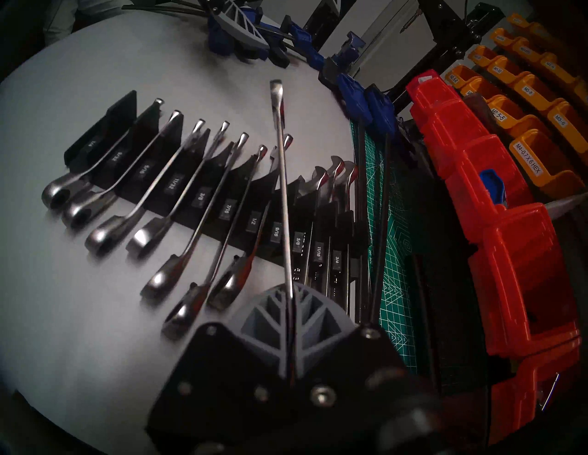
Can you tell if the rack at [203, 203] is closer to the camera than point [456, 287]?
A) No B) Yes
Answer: B)
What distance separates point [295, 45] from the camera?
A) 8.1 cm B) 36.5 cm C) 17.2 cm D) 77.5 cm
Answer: B)
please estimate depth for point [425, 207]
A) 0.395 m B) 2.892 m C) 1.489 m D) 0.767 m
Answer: A)
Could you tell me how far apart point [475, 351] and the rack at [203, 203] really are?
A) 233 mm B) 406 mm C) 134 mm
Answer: B)
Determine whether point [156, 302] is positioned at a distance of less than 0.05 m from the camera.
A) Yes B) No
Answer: B)
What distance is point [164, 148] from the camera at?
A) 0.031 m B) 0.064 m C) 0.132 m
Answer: C)
